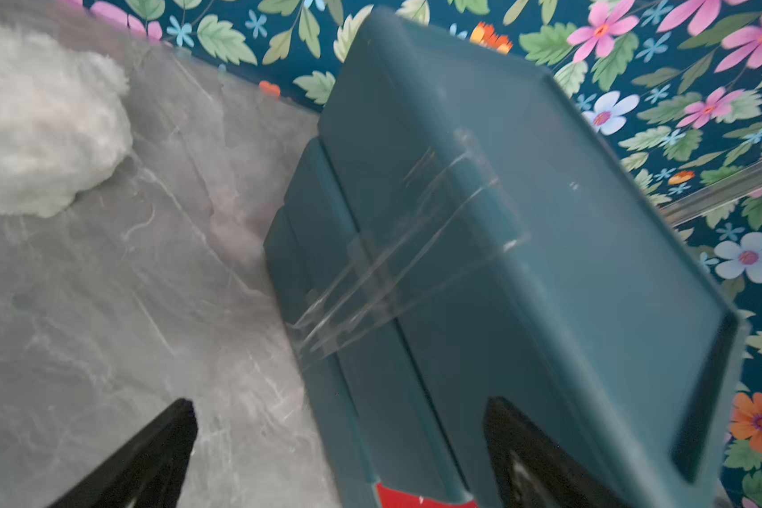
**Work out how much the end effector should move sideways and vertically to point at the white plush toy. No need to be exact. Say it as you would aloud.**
seven inches to the left and three inches up

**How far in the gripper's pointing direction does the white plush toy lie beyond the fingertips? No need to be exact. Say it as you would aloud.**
five inches

